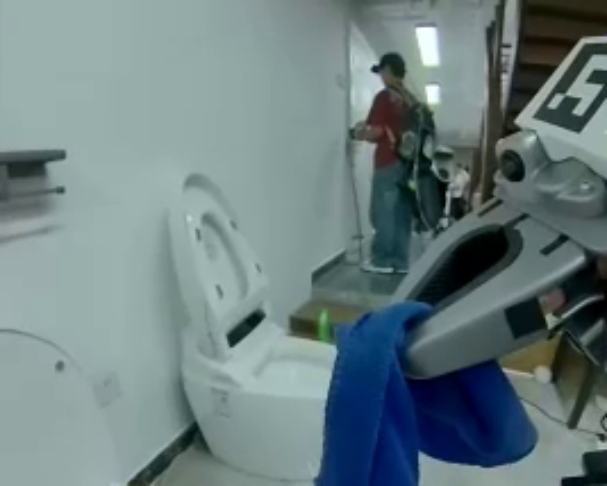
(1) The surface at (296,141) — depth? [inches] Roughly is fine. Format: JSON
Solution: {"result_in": 82}
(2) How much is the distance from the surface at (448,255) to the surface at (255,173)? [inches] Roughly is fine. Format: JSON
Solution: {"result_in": 60}
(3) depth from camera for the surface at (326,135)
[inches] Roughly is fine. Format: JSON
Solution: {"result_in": 100}
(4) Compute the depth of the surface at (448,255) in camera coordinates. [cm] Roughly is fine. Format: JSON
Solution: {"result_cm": 20}
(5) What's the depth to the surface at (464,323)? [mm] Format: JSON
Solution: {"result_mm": 145}
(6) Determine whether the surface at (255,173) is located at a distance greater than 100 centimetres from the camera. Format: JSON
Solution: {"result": true}
